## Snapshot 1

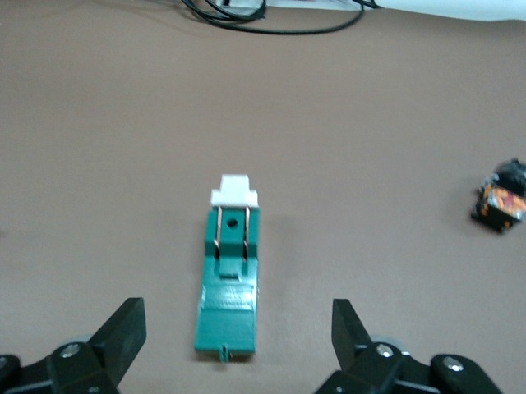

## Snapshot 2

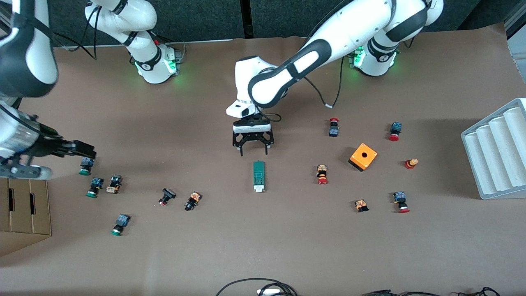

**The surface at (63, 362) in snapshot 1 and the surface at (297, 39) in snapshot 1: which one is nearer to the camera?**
the surface at (63, 362) in snapshot 1

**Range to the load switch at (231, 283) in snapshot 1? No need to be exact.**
~24 centimetres

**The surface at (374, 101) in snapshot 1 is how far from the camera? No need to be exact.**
~40 centimetres

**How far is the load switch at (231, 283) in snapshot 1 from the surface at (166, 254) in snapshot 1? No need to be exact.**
~8 centimetres

